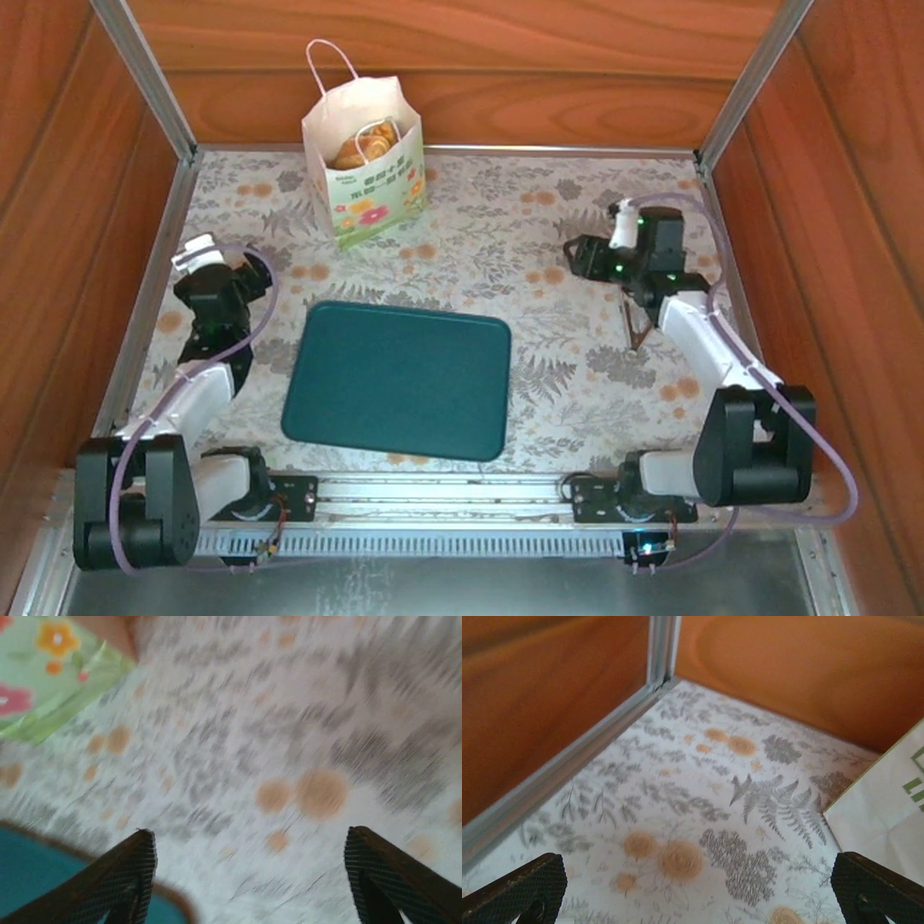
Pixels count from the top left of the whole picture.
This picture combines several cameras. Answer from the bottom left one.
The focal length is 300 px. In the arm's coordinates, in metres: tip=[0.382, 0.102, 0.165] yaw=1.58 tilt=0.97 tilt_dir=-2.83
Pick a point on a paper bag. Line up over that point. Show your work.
Paper bag: pixel (43, 688)
Going straight down, the gripper lands at: (333, 864)
Error right in the image ≈ -0.299 m
Error up in the image ≈ 0.202 m
Image right, in the arm's axes = (cos(yaw), sin(yaw)) = (cos(1.58), sin(1.58)) = (-0.009, 1.000)
Image up, in the arm's axes = (-sin(yaw), cos(yaw)) = (-1.000, -0.009)
Move = error right · image right + error up · image up = -0.299 · (-0.009, 1.000) + 0.202 · (-1.000, -0.009) = (-0.199, -0.301) m
New position = tip + move = (0.382, 0.102) + (-0.199, -0.301) = (0.183, -0.199) m
Length of the move = √((-0.199)² + (-0.301)²) = 0.361 m
Lined up before moving (within 0.02 m)? 0.361 ≥ 0.02, so no
